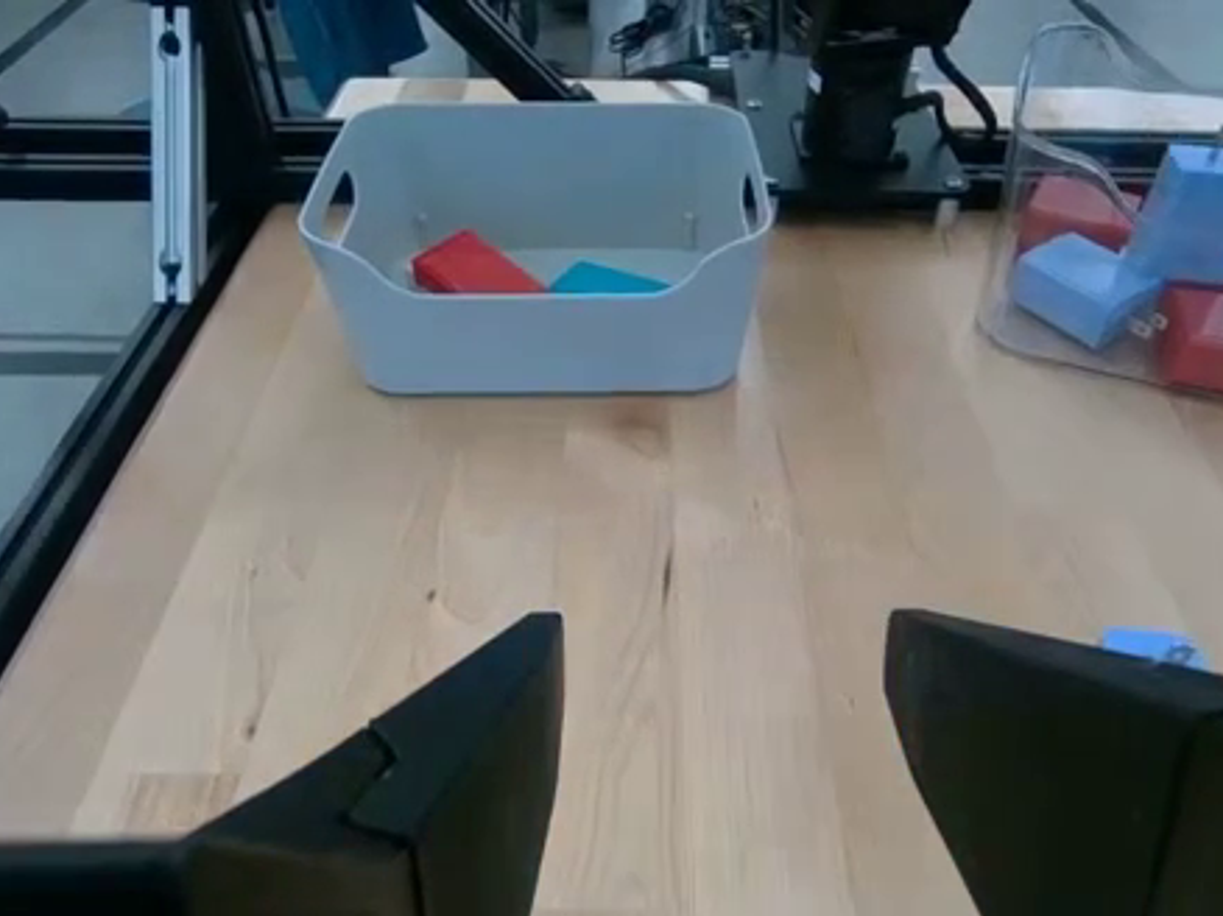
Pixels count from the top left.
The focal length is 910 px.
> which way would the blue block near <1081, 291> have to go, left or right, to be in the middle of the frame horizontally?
left
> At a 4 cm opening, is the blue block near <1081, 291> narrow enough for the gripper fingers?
no
